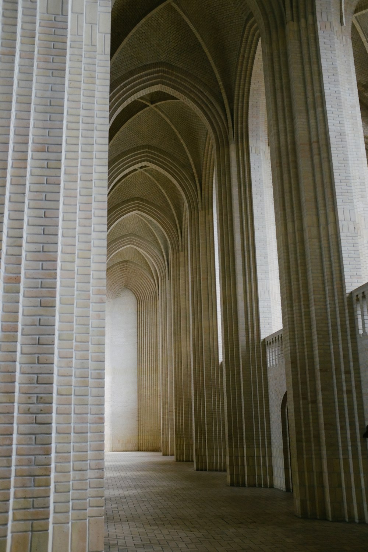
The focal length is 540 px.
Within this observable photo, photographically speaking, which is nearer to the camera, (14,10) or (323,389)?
(14,10)

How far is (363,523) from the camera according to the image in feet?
25.6

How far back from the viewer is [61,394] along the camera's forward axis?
3.97m

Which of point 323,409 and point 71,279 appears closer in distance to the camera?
point 71,279

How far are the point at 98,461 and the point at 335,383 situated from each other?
17.2 ft

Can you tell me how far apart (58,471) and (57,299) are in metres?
1.24

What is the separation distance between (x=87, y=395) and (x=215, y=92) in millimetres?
13702

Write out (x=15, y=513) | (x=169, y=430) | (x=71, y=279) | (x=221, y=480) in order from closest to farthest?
1. (x=15, y=513)
2. (x=71, y=279)
3. (x=221, y=480)
4. (x=169, y=430)

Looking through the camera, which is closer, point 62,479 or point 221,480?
point 62,479

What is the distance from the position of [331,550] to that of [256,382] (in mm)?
6882

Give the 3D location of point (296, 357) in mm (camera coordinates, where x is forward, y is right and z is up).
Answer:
(9039, 1871, -1363)

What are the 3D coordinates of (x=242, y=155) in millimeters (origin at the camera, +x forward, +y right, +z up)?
(14680, 1577, 3268)

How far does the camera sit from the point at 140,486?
13227 millimetres

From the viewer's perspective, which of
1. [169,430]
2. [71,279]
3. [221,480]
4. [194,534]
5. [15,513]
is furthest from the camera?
[169,430]

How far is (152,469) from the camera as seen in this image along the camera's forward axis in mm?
18500

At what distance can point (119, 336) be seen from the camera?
119ft

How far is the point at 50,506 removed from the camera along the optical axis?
145 inches

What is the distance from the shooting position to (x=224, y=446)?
691 inches

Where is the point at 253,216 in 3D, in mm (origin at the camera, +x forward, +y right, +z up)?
(13969, 1775, 1529)

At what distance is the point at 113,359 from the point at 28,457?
107 feet

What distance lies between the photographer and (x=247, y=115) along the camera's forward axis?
1480cm

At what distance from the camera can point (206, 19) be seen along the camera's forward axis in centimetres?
1496

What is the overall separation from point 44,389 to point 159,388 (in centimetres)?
2958
